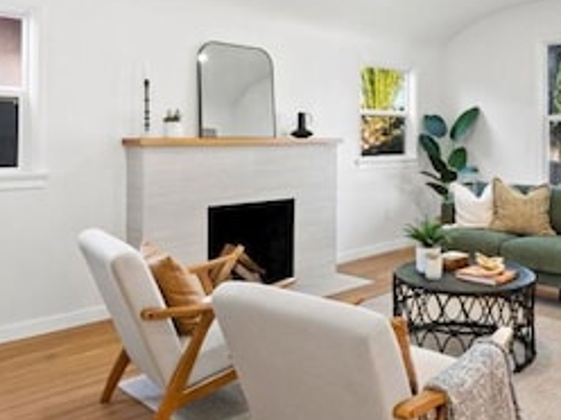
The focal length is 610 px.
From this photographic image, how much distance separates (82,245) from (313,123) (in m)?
3.21

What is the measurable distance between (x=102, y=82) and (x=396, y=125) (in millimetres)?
3378

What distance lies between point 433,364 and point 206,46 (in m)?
3.38

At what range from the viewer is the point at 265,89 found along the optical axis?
5327 millimetres

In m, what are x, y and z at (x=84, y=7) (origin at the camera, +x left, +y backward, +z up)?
(1.30, -4.26, 1.40)

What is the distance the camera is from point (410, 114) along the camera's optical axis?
6.73 meters

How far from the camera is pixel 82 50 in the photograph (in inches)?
170

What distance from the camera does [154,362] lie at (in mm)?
2820

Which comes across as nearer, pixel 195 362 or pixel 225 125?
pixel 195 362

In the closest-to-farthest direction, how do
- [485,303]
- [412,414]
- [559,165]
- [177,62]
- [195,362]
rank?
[412,414], [195,362], [485,303], [177,62], [559,165]

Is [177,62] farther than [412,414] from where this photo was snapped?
Yes

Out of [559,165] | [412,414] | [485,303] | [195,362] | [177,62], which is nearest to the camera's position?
[412,414]

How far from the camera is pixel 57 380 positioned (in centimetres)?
359

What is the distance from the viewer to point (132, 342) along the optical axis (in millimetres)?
2951

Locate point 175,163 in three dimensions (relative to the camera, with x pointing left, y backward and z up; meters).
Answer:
(0.72, -4.56, 0.36)

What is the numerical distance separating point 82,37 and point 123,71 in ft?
1.16

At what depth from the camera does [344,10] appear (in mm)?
5402

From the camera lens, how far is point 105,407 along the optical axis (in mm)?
3249

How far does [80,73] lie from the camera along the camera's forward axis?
432 cm

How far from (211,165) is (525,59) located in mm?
3613

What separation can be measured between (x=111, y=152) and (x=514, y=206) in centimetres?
313

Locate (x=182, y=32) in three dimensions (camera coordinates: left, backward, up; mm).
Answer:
(730, -4722, 1385)

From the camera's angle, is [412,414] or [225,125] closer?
[412,414]
